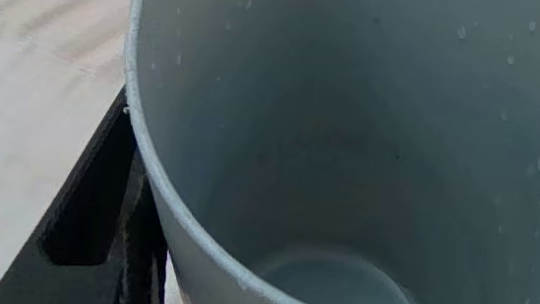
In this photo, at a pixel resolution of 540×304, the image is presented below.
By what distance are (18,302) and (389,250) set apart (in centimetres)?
11.3

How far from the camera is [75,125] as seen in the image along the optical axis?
0.800 ft

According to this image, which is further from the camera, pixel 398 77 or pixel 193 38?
pixel 398 77

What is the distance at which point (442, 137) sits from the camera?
5.41 inches

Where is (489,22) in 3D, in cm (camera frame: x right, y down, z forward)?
(4.0, -2.3, 11.3)

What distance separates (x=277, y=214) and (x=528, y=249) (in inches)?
2.92

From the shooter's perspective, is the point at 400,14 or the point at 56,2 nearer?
the point at 400,14

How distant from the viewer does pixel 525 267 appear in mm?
114

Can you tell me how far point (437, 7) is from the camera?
119 millimetres

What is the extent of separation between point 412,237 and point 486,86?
56 mm

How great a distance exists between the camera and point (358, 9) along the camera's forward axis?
125 millimetres

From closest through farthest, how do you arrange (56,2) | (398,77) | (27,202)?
(398,77)
(27,202)
(56,2)

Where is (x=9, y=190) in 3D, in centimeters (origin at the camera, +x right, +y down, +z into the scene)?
(-8.8, 1.3, 22.2)

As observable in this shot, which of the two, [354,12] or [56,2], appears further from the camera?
[56,2]

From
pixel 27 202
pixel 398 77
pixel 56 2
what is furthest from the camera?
pixel 56 2

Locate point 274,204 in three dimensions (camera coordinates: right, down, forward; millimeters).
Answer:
(2, 13, 171)

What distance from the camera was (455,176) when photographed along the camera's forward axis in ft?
0.458

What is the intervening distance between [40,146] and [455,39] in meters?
0.167

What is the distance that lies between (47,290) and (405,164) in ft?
0.301

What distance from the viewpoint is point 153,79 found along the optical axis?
3.72 inches

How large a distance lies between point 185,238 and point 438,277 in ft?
0.328

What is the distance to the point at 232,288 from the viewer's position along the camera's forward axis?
0.243 ft

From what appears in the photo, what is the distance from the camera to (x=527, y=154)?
114 mm
